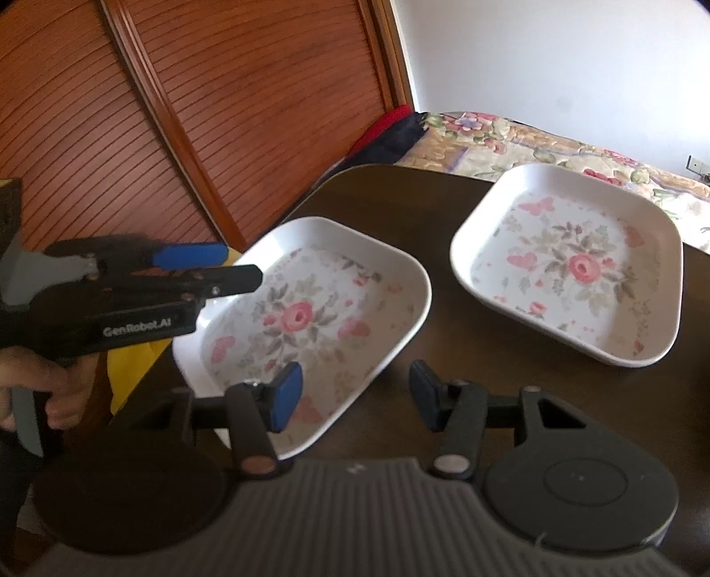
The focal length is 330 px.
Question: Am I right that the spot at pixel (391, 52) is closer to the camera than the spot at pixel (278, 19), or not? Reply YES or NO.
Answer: NO

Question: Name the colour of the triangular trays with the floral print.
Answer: White, but they're rounded rectangles, not triangles.

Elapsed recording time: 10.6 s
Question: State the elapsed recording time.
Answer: The elapsed recording time is 10.6 seconds.

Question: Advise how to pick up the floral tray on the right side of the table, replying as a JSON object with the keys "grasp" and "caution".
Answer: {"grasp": "Pinch the raised rim from one side", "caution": "Lift gently and keep it level so it doesn't slip"}

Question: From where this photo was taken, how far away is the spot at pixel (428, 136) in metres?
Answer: Roughly 0.968 metres

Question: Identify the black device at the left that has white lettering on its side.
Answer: It is a hand-held gripper labelled GenRobot.AI.

